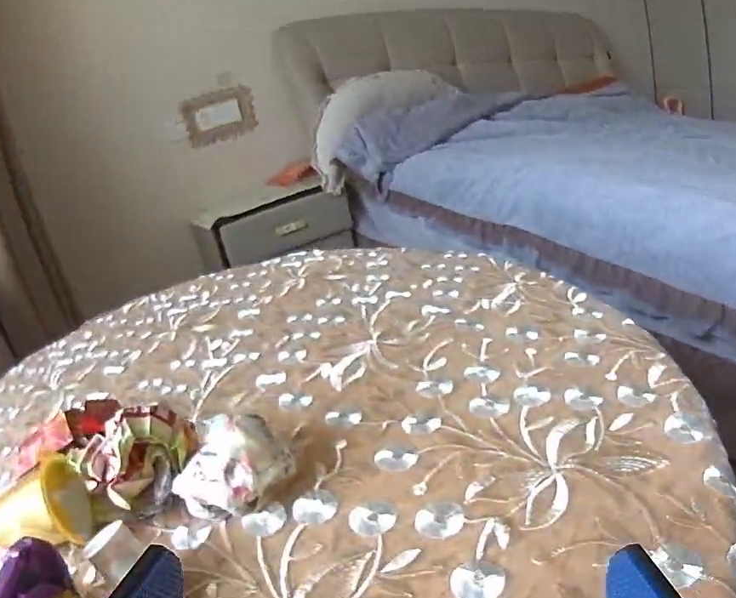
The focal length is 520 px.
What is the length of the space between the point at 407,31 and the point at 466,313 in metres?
2.000

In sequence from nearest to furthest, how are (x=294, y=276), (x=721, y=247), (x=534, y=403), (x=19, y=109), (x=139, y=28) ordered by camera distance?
1. (x=534, y=403)
2. (x=294, y=276)
3. (x=721, y=247)
4. (x=19, y=109)
5. (x=139, y=28)

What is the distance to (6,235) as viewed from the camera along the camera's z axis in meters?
1.204

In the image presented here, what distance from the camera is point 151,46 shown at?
1653 millimetres

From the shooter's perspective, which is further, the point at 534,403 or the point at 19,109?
the point at 19,109

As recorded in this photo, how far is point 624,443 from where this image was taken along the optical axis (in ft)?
0.839

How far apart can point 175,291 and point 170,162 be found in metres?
1.330

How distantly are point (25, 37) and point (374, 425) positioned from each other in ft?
6.305

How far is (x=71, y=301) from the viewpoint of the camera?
168.7 centimetres

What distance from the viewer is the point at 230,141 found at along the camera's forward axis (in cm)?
190.6

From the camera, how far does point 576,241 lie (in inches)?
40.07

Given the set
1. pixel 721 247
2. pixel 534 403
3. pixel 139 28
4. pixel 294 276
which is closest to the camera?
pixel 534 403

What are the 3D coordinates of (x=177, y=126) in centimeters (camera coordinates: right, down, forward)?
(-69.3, -66.4, 178.9)

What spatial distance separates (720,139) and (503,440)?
66.85 inches

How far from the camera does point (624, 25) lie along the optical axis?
2.756 m

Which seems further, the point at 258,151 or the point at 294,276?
the point at 258,151

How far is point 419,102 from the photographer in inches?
69.85

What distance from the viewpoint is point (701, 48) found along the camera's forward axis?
8.547 ft

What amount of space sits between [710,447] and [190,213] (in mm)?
1918

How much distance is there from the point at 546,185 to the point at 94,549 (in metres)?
1.099

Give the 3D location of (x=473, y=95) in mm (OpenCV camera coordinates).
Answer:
(385, -793, 1883)

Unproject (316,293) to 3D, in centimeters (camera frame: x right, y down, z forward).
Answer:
(-5.4, -0.6, 54.7)

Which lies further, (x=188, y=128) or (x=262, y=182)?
(x=262, y=182)
